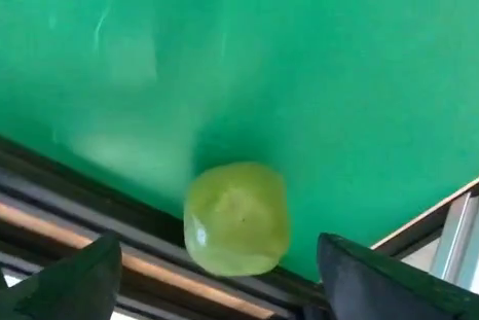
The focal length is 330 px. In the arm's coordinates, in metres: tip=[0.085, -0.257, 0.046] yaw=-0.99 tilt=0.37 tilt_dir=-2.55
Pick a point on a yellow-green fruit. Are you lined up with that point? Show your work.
Yellow-green fruit: pixel (236, 218)
Spot straight below the gripper: (216, 194)
Offset right in the picture: about 0.008 m
Offset up in the picture: about -0.006 m
Picture right, in the arm's axes = (cos(yaw), sin(yaw)) = (cos(-0.99), sin(-0.99)) = (0.549, -0.836)
Picture up, in the arm's axes = (-sin(yaw), cos(yaw)) = (0.836, 0.549)
Move = offset right * picture right + offset up * picture up = 0.008 * (0.549, -0.836) + (-0.006) * (0.836, 0.549) = (-0.001, -0.010) m
Goal = tip + move = (0.085, -0.257) + (-0.001, -0.010) = (0.084, -0.267) m
Length of the move = sqrt((-0.001)^2 + (-0.010)^2) = 0.010 m
Lined up (within 0.02 m)? 0.010 < 0.02, so yes
